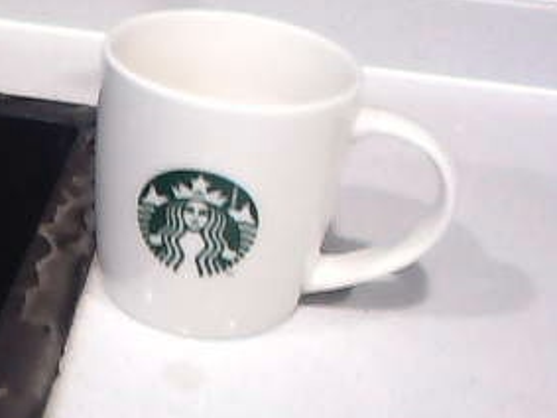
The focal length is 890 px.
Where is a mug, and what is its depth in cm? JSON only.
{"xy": [229, 119], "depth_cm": 26.2}
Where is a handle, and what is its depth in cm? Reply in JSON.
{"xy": [339, 271], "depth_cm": 31.8}
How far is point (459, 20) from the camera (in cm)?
52.5
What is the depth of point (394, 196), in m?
0.413
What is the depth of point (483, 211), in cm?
40.7
